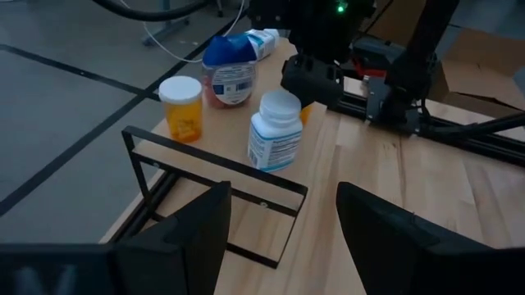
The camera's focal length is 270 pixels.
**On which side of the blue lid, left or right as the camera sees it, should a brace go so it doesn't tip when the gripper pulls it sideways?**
Right.

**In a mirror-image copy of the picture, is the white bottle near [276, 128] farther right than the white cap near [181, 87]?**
No.

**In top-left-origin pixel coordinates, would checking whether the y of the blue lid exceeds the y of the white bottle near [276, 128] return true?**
No.

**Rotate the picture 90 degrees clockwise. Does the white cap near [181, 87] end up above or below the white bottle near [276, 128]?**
Above.

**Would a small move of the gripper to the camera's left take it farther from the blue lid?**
No.

